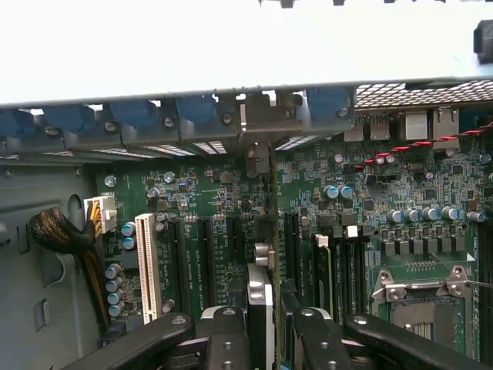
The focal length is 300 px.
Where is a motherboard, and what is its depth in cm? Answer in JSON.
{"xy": [377, 230], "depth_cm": 22.0}
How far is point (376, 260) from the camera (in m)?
0.221
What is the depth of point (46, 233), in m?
0.146
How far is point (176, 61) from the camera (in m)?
0.064
